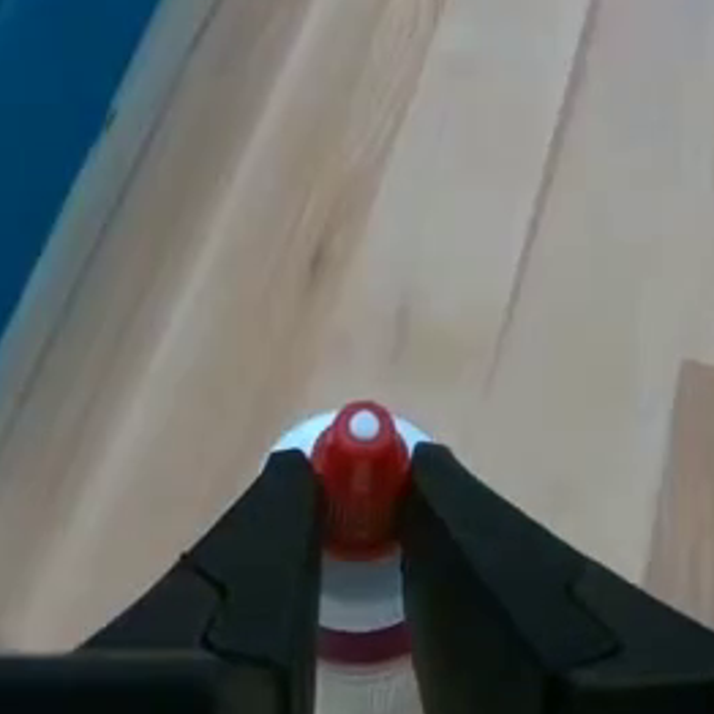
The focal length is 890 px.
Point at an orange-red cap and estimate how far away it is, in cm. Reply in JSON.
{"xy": [363, 451], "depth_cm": 10.4}
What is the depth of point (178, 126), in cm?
27.6
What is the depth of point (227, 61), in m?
0.285
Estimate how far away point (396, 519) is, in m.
0.104
